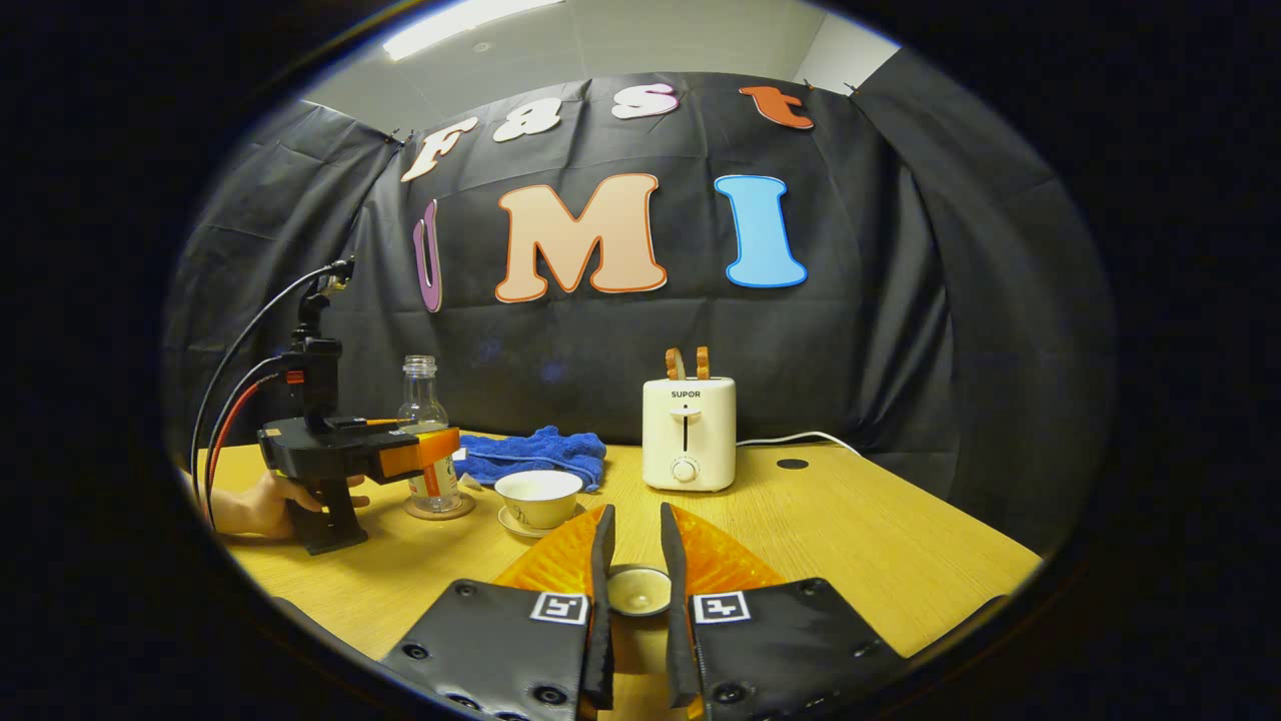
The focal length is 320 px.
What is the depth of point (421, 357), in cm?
30.0
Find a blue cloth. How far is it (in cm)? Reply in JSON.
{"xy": [544, 452], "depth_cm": 43.4}
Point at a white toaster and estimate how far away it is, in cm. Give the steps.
Location: (692, 407)
Opposite edges: (643, 434), (736, 434)
Span in the image = 736 − 643 = 93 px
Actual span ≈ 12.4 cm
Depth = focal length × actual span ÷ span in the image = 320 × 12.4 ÷ 93 = 42.7 cm
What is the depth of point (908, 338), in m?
0.498
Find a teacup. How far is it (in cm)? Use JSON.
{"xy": [535, 492], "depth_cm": 30.3}
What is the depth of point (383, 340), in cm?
73.9
